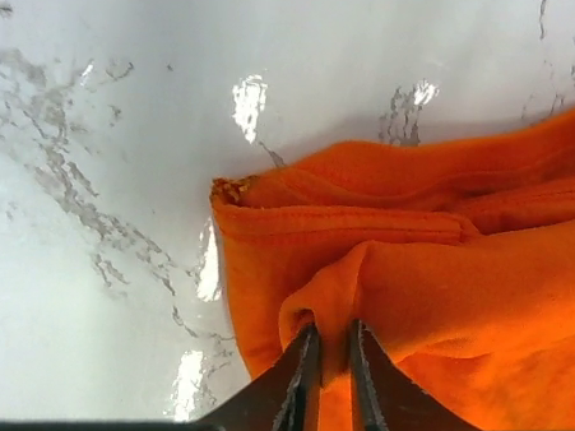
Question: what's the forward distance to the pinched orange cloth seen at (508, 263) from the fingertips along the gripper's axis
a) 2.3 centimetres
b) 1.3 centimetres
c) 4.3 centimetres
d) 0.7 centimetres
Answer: a

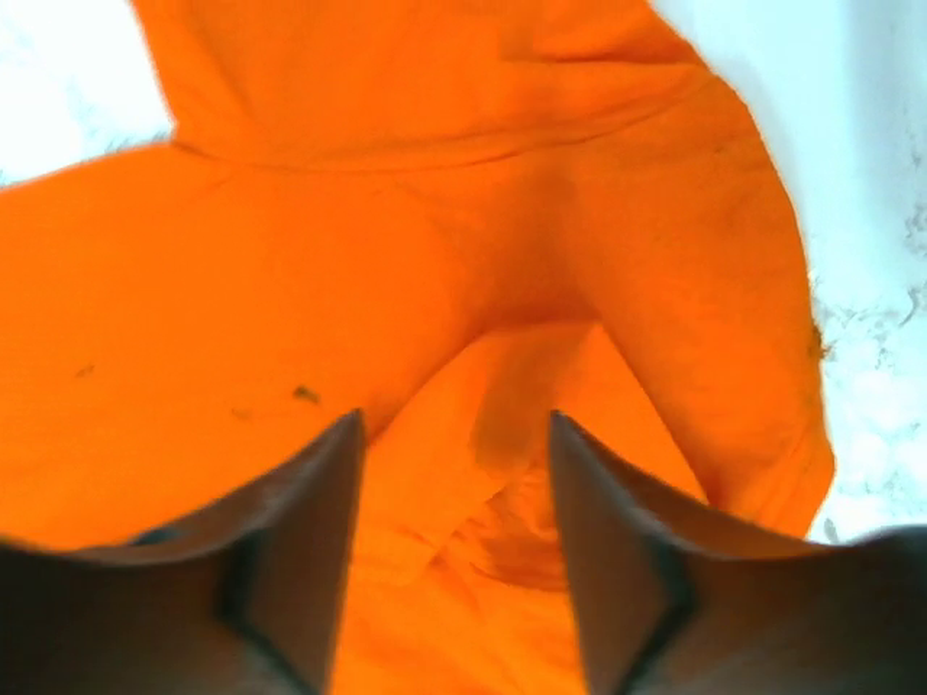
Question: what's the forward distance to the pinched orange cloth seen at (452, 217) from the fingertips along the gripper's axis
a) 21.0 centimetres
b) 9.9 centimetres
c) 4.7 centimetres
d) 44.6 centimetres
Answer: b

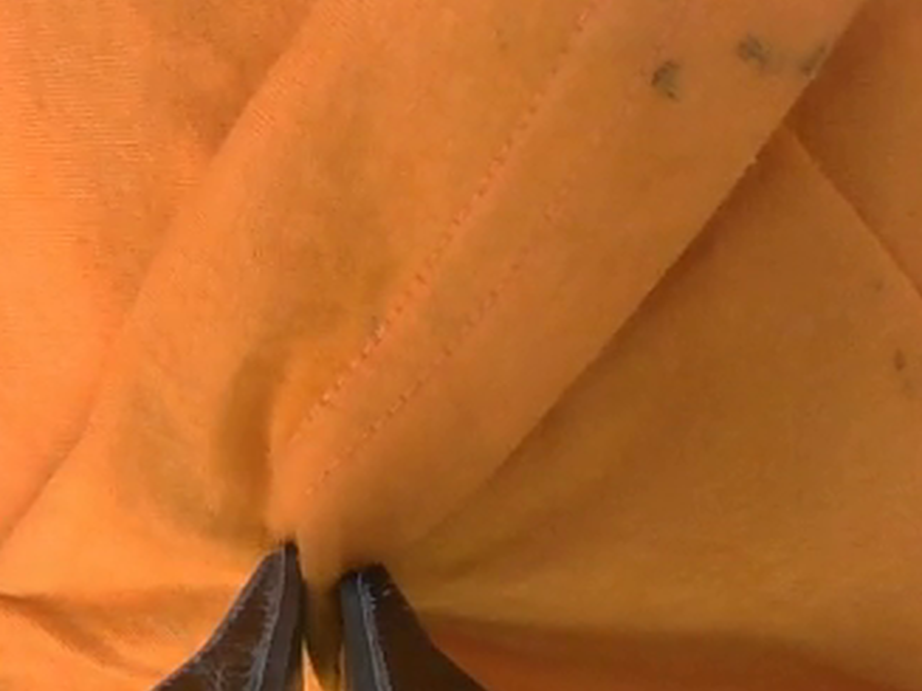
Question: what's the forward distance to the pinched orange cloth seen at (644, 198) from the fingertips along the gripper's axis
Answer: 0.9 centimetres

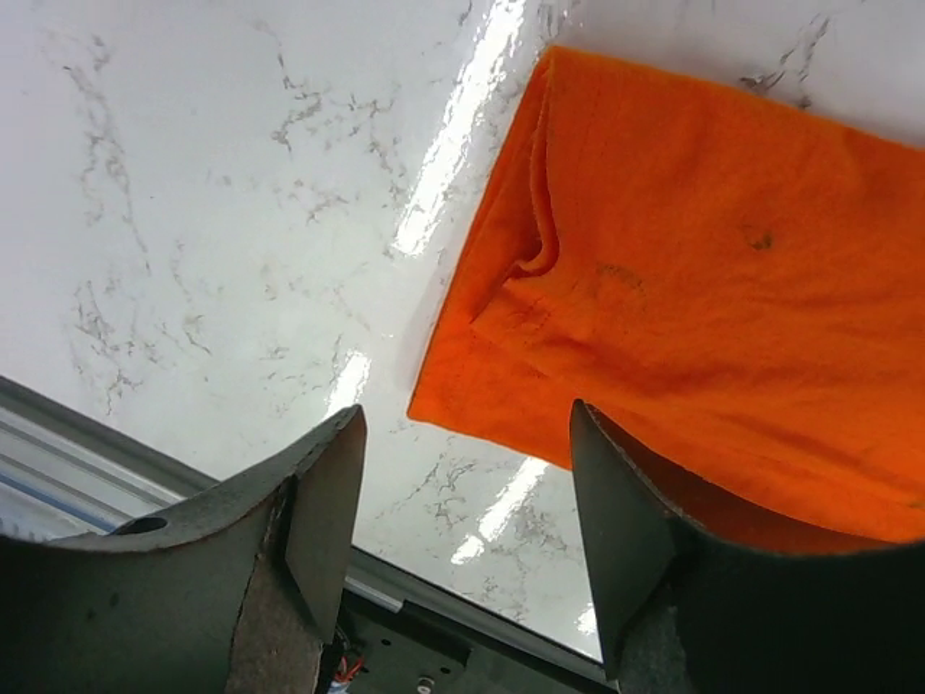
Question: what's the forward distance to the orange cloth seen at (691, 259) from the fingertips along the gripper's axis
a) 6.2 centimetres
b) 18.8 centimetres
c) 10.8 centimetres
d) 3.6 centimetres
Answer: a

